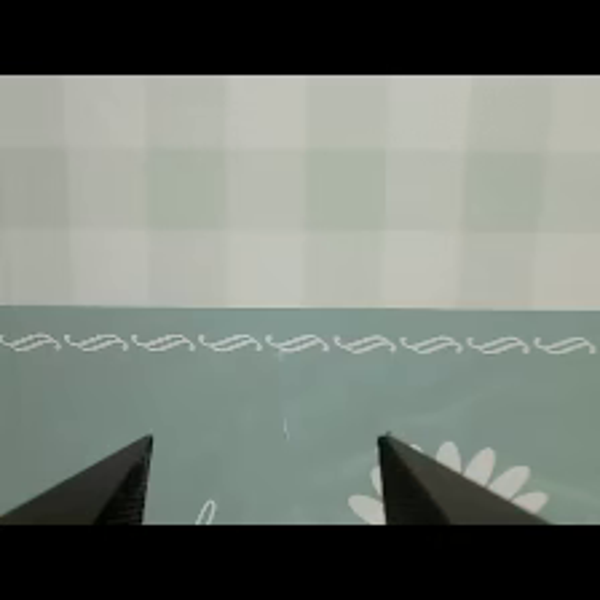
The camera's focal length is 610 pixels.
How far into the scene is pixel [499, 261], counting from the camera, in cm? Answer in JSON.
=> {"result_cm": 31.9}
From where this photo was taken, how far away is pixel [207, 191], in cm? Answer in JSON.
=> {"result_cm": 31.3}
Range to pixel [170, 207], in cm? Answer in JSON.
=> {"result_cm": 31.5}
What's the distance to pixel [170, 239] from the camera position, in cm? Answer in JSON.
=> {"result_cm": 31.8}
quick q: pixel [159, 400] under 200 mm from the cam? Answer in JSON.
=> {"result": false}
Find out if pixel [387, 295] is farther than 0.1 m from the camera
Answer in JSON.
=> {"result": true}
